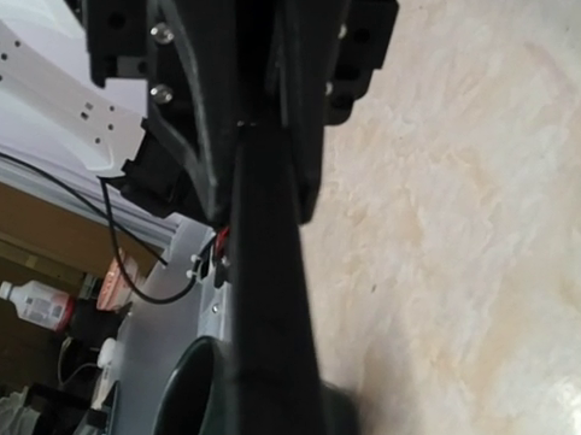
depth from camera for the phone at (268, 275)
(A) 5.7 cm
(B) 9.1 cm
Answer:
(B) 9.1 cm
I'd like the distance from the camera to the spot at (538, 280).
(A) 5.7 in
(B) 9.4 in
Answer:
(B) 9.4 in
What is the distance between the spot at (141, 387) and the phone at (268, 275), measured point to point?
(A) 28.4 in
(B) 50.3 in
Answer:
(A) 28.4 in
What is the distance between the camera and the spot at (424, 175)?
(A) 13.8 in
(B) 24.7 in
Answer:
(A) 13.8 in
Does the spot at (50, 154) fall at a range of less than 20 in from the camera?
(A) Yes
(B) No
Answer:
(B) No
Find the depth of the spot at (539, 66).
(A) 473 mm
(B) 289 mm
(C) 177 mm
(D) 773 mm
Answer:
(B) 289 mm
